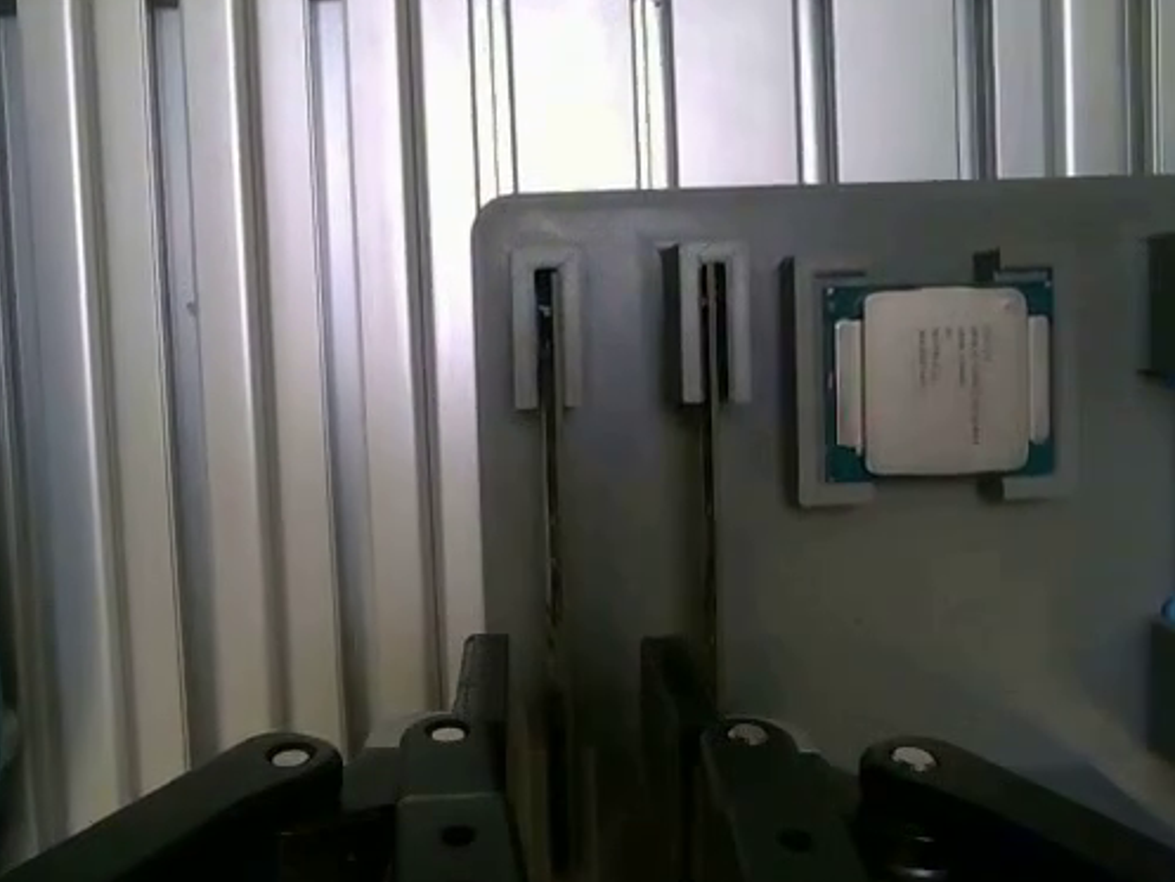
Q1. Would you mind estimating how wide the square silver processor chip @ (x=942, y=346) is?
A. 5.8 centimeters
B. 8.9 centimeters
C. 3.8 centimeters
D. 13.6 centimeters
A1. C

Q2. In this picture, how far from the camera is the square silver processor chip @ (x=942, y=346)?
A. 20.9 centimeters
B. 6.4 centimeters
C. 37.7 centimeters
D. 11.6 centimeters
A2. A

